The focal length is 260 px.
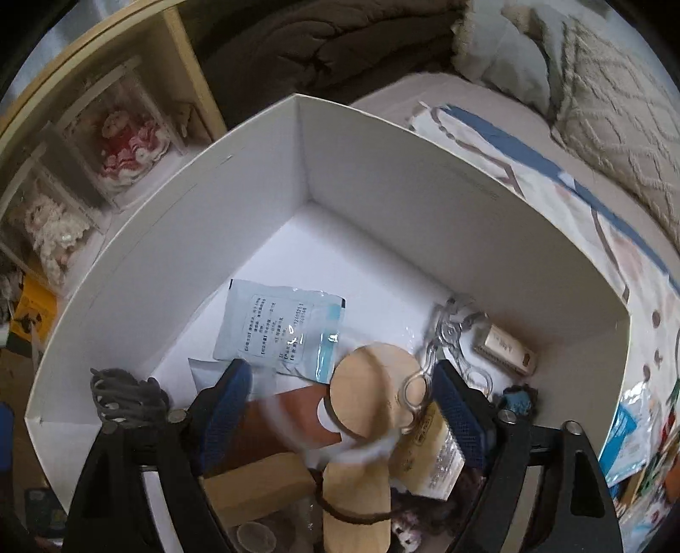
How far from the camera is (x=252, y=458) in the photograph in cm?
13.2

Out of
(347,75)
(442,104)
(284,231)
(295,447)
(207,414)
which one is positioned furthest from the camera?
(442,104)

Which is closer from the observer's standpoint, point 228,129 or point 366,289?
point 366,289

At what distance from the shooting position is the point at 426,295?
205 millimetres

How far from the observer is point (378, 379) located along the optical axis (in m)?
0.166

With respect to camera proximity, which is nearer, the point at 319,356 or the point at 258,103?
the point at 319,356

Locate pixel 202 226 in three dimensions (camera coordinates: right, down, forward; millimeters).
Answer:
(-93, -43, 153)

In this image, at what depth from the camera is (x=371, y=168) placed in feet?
0.523

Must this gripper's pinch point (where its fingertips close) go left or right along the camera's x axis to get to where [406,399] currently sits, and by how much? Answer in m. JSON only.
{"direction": "right", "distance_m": 0.041}

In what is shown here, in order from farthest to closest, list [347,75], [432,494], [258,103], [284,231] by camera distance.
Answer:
[347,75], [258,103], [284,231], [432,494]

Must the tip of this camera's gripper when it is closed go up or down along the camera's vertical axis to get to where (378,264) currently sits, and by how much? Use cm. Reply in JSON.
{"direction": "up", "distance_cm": 6.0}

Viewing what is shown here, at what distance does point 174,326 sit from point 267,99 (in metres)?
0.281

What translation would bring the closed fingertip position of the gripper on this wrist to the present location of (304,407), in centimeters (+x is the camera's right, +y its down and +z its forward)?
(-2.6, 3.9, 3.0)

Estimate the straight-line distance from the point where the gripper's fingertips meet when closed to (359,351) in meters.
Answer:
0.046

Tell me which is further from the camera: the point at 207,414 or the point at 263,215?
the point at 263,215

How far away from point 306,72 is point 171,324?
0.331m

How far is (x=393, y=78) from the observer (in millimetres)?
394

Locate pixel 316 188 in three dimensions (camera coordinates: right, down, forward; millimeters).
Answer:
(-23, -92, 220)

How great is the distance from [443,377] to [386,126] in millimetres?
132

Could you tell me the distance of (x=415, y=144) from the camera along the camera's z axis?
0.406 ft

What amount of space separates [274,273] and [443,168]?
153mm

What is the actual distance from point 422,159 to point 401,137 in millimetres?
17

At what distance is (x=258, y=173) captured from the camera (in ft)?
0.544

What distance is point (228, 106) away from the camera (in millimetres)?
268

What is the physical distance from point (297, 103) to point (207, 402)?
0.591ft

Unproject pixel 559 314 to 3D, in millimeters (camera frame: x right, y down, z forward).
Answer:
(145, 15, 131)

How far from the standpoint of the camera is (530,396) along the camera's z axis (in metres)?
0.135
